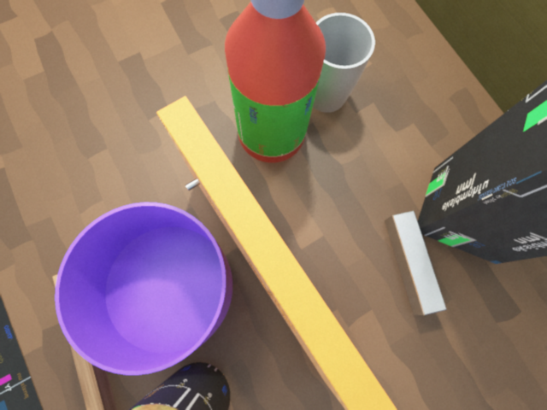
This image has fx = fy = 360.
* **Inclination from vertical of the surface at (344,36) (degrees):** 2 degrees
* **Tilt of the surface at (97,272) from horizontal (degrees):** 88 degrees
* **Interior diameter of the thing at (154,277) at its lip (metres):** 0.109 m
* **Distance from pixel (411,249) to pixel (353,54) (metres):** 0.183 m
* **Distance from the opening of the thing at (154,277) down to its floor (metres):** 0.070 m
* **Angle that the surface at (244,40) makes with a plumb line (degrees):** 30 degrees
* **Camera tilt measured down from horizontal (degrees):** 75 degrees
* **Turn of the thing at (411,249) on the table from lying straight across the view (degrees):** 77 degrees
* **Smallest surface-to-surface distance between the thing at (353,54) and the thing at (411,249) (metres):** 0.117 m
